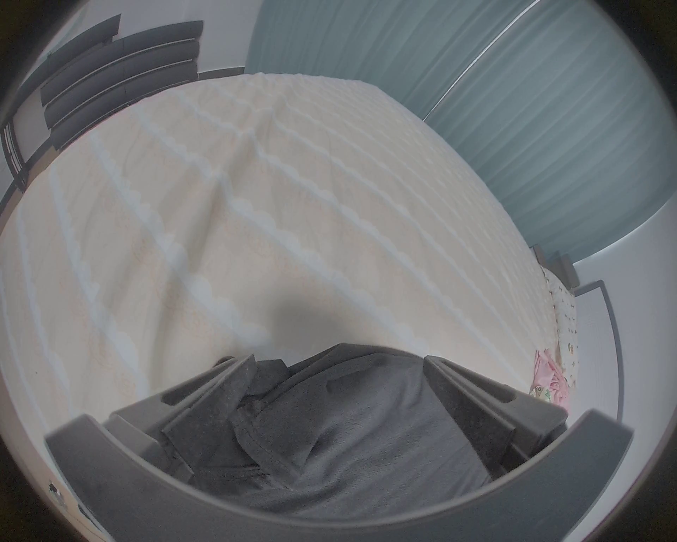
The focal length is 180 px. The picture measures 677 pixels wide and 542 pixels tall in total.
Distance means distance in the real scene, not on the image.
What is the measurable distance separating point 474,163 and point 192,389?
5.052ft

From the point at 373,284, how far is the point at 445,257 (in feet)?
0.497

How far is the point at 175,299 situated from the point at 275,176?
14.8cm

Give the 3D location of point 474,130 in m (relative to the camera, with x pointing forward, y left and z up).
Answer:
(0.799, -0.861, 0.885)

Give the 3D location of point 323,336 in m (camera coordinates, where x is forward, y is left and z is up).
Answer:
(0.133, 0.010, -0.050)

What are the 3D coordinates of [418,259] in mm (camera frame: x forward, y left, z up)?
(216, -100, 13)

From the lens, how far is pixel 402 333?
164 millimetres

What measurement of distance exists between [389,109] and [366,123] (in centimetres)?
33.6

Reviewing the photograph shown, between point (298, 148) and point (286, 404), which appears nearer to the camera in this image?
point (286, 404)

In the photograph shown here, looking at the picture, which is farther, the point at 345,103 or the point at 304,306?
the point at 345,103

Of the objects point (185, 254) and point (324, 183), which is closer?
point (185, 254)

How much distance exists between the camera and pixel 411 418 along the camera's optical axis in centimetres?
12.7

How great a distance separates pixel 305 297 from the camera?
140mm

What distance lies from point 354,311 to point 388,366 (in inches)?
2.13

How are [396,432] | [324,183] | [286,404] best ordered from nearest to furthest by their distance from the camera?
[286,404] → [396,432] → [324,183]

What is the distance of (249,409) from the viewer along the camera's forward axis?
0.292 feet

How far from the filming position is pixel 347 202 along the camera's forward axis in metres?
0.202

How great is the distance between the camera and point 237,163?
159mm

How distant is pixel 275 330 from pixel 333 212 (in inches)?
5.05

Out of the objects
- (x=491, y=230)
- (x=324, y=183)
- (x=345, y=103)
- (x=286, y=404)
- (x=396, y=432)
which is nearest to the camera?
(x=286, y=404)

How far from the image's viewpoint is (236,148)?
0.166m

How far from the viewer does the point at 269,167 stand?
0.578 feet

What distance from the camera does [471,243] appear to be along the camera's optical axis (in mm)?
318
